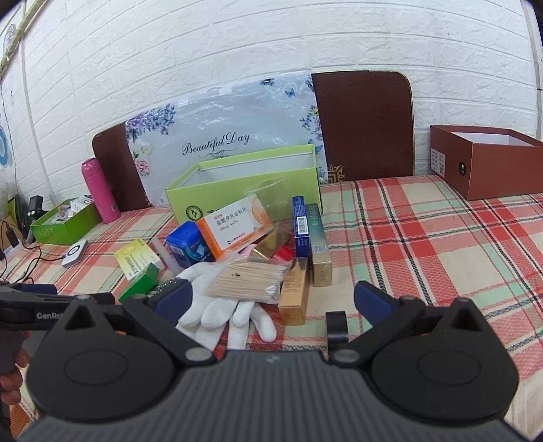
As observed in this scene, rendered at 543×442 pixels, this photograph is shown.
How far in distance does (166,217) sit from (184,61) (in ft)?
1.236

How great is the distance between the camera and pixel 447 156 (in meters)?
0.415

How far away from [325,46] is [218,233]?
43.8 centimetres

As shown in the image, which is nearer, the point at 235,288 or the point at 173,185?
the point at 235,288

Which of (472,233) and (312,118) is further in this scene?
(312,118)

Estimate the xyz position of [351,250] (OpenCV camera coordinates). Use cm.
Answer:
(11.1, 4.3, 34.2)

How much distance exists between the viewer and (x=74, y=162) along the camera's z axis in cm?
65.9

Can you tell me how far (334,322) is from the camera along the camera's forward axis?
0.212 metres

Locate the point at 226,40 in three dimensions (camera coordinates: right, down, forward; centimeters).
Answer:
(-10.2, -39.8, 45.3)

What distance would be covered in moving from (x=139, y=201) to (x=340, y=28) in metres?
0.686

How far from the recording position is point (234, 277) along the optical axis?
0.276 meters

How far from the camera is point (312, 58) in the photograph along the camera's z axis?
1.490 ft

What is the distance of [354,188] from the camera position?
1.615 ft

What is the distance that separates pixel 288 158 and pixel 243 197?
16.9cm

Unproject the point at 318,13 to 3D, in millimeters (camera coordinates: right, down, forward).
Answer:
(100, -440, 397)

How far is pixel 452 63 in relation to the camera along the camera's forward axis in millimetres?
387

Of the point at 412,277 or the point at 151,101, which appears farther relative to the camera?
the point at 151,101

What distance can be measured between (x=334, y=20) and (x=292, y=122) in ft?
0.850

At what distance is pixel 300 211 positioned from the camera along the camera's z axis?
0.349m

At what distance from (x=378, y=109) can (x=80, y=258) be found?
0.737 meters

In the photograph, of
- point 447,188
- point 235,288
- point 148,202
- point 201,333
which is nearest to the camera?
point 201,333

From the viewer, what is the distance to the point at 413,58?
1.342 feet

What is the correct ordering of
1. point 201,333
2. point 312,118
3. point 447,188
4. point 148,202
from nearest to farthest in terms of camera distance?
point 201,333, point 447,188, point 312,118, point 148,202
